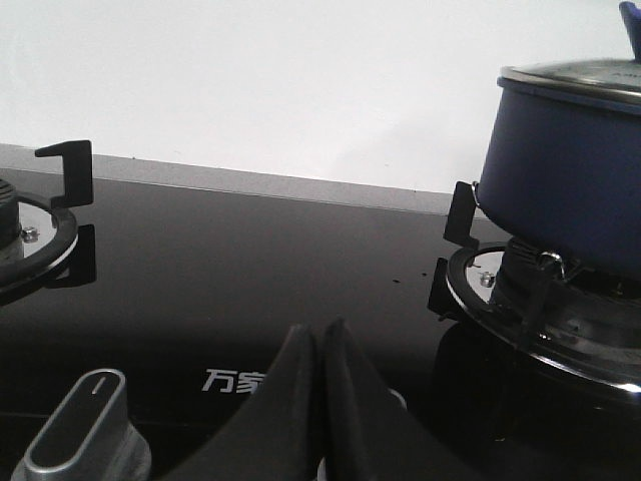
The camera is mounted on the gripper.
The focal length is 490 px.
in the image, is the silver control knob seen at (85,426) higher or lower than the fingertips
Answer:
The silver control knob seen at (85,426) is lower in the image.
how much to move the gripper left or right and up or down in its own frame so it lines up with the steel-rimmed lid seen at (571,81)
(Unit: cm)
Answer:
To center the steel-rimmed lid seen at (571,81) on the tool axis, the gripper moves 12.8 cm to the right and 4.9 cm up.
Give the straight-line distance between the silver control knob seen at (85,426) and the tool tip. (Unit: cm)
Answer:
About 8.8 cm straight-line.
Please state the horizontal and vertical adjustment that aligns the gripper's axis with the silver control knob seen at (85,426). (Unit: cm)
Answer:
Shift 7.2 cm to the left and 4.3 cm down.
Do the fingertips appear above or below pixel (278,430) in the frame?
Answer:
In the frame, the fingertips are above pixel (278,430).
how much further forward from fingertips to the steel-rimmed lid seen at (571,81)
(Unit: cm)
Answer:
Still 15.9 cm.
